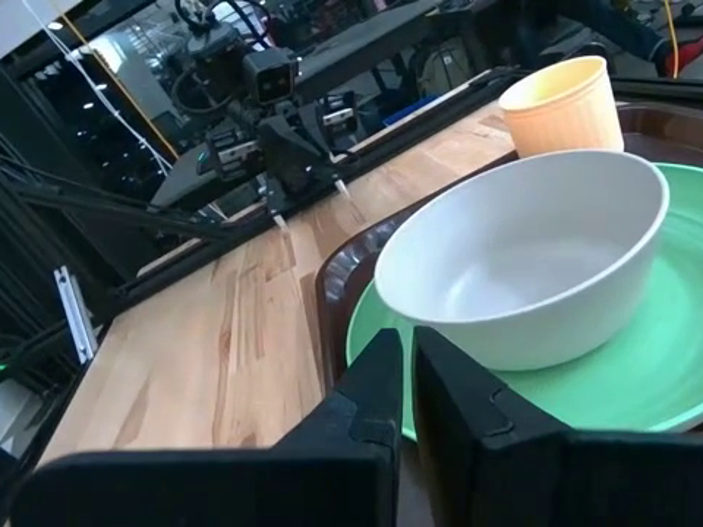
- Which is closer: the point at <112, 100>, the point at <529, 25>?
- the point at <529, 25>
- Can you tell how far the point at <51, 34> is from the camera? Roughly is fine.
- ~10 ft
- Please compare the point at <696, 49> and the point at <552, 374> and say which is nearer to the camera.
- the point at <552, 374>
- Depth estimate for the point at <122, 331>, please. Roughly is fine.
- ~2 ft
- The point at <653, 66> — depth? Roughly is fine.
- ~9 ft
- Using depth, how far is the point at <51, 34> from the point at <529, 25>? Roughly is fine.
- ~10 ft
